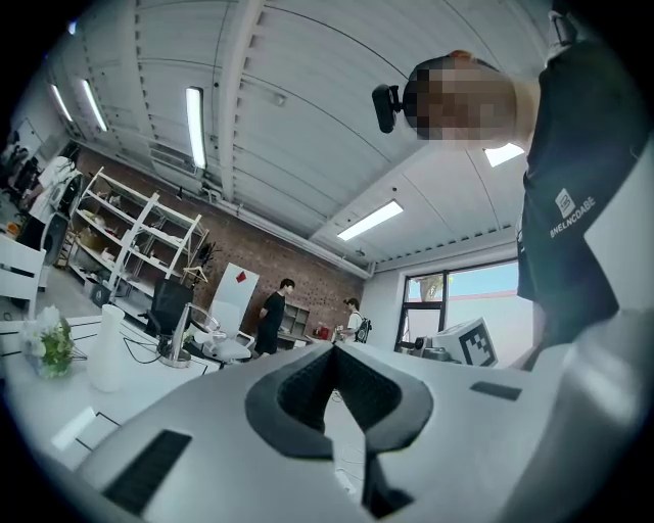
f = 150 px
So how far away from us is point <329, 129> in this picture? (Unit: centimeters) 130.2 centimeters
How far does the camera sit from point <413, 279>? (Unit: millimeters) 3248 millimeters
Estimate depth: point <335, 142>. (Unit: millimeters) 1433 millimeters
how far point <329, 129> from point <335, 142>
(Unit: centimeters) 16.3 centimeters
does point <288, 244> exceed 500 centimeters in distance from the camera No
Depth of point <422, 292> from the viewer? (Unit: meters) 2.954 meters
